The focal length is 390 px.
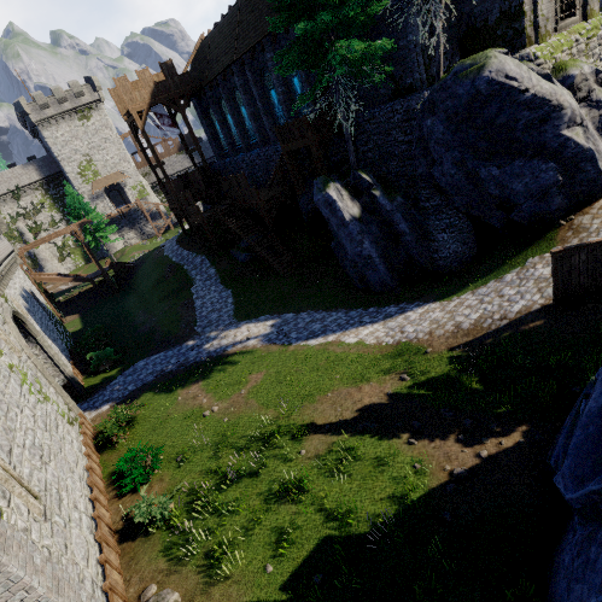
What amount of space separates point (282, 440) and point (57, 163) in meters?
63.6

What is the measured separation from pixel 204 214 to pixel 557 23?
25429 millimetres

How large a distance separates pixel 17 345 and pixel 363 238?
667 inches

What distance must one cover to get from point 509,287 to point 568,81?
888cm

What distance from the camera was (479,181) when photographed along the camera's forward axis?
1656 centimetres

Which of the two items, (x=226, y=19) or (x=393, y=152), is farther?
(x=226, y=19)

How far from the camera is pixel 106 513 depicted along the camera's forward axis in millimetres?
13005

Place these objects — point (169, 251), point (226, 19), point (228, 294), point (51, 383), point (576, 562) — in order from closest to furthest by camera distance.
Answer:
point (576, 562), point (51, 383), point (228, 294), point (226, 19), point (169, 251)

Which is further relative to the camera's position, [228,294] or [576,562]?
[228,294]

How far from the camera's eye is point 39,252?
59.8 metres

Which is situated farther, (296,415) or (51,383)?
(51,383)

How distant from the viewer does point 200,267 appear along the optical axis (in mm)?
32259

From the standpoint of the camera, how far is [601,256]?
12496mm

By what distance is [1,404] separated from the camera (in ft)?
37.3

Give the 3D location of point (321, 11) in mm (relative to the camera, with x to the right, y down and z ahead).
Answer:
(821, -11847, 17188)

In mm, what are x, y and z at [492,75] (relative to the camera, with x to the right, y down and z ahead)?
(6604, -7683, 14283)

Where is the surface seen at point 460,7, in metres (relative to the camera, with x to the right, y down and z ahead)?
(7.21, -13.17, 19.05)

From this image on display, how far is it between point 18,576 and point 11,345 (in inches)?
477

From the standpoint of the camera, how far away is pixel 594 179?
15.4m

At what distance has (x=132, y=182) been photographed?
63.6m

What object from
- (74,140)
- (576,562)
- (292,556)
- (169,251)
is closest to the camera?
(576,562)

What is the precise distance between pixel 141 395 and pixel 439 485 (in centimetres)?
1613

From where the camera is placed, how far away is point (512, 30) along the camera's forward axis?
17.8 meters
